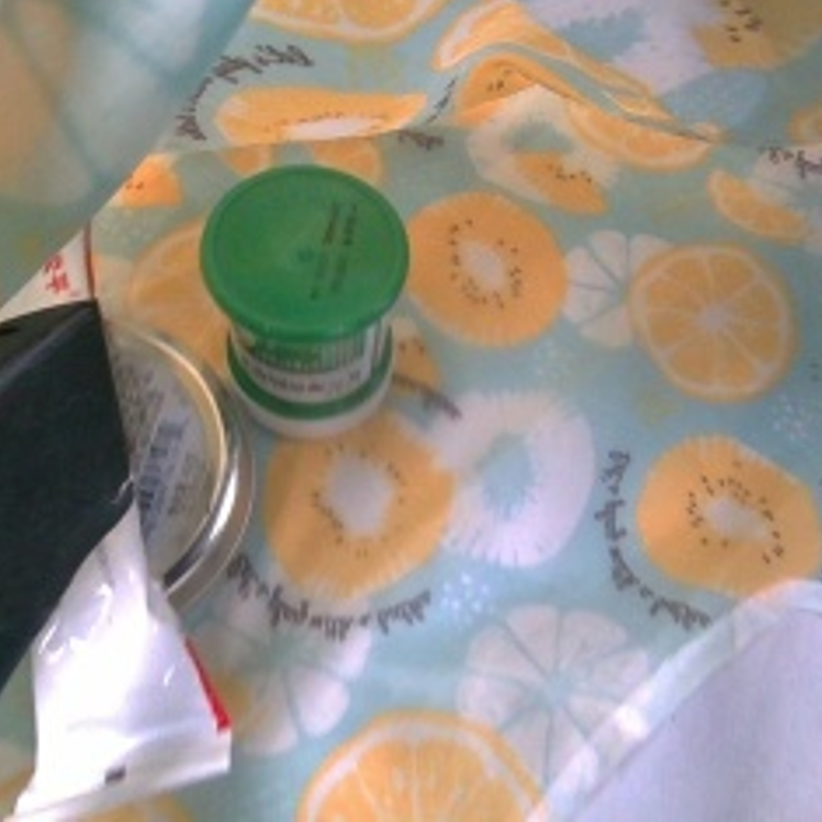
<question>To end up at the bottle, should the bag at [676, 313] be nudged left or right?
a. right b. left</question>
<answer>b</answer>
<question>Is the bottle sitting left or right of the white packet in the photo?
a. left b. right</question>
<answer>b</answer>
<question>which way does the round tin at [190, 463] need to move to get to the bag at [676, 313]? left or right?
a. left b. right</question>
<answer>b</answer>
<question>Along the camera's depth axis, is the white packet farther or closer than the bottle?
a. closer b. farther</question>
<answer>a</answer>
